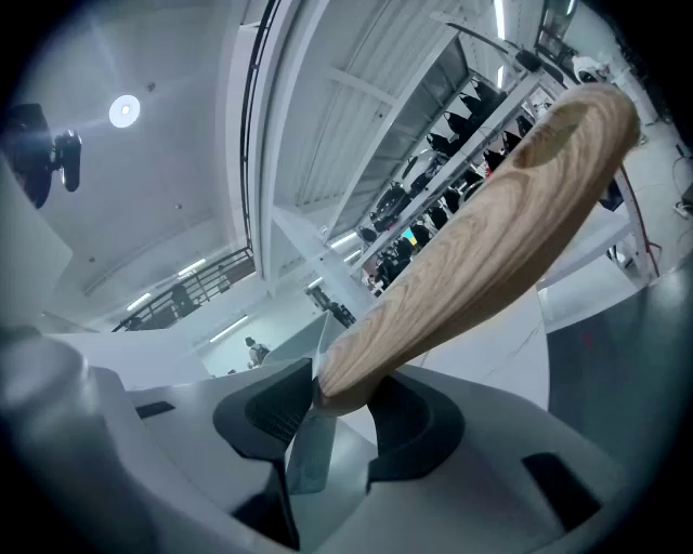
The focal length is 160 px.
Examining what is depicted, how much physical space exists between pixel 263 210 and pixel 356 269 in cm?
155.2

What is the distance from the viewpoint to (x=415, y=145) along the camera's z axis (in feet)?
3.617

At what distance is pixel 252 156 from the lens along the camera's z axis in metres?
1.335

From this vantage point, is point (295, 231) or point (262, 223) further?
point (262, 223)

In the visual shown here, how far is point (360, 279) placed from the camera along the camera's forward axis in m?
1.714

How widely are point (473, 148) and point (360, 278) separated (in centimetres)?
141.2

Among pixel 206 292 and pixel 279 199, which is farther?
pixel 206 292

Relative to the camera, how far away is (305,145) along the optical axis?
1616mm

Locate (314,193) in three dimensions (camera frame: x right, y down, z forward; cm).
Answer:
(-51.8, -140.4, 255.3)

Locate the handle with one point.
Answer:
[488, 250]

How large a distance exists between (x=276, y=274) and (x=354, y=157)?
285.6 centimetres

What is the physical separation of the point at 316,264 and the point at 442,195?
4.582ft

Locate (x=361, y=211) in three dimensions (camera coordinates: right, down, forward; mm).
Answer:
(172, -714, 1718)

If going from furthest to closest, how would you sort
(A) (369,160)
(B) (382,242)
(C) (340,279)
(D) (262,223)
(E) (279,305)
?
(E) (279,305)
(D) (262,223)
(C) (340,279)
(B) (382,242)
(A) (369,160)

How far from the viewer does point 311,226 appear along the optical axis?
5.926 ft

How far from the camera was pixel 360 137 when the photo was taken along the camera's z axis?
204.6 cm

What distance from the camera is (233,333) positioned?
145.03 inches

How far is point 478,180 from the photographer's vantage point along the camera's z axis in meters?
0.937
